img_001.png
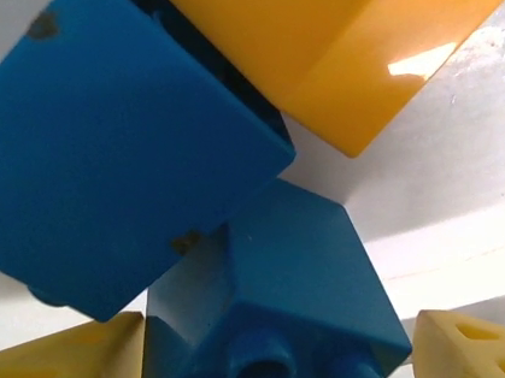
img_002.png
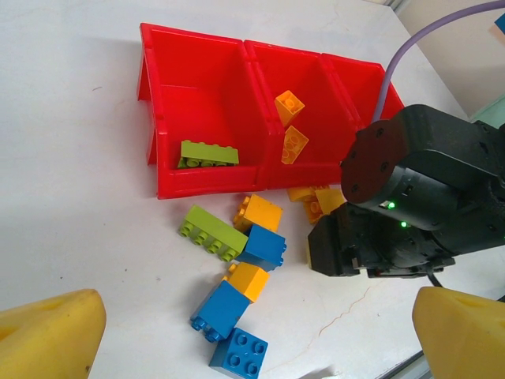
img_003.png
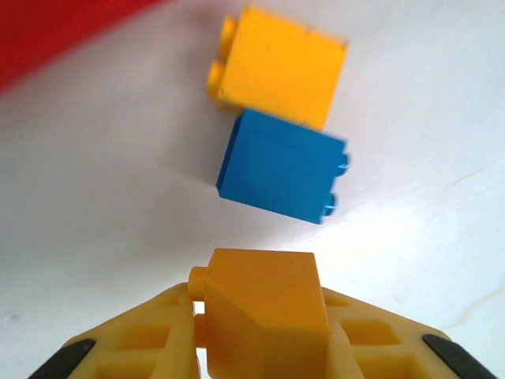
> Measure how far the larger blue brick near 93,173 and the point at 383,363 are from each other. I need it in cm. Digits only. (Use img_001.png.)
5.0
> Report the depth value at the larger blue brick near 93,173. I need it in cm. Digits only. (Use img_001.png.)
5.5
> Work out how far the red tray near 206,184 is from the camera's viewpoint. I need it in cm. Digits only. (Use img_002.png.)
31.0
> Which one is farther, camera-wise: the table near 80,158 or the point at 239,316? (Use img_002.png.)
table near 80,158
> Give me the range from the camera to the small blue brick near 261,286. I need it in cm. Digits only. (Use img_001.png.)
6.4
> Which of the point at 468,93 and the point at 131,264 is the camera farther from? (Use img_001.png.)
point at 468,93
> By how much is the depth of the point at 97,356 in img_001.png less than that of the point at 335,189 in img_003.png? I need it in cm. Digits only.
6.9
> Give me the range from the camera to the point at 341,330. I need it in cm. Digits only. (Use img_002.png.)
33.4
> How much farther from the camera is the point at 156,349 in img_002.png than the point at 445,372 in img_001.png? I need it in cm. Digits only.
18.1
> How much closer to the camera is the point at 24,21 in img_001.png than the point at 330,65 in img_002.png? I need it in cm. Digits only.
34.9
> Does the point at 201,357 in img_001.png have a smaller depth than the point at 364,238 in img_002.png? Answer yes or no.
yes
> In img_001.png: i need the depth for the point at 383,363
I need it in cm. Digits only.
7.1
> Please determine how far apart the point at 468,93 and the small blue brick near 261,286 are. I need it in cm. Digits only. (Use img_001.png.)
5.9
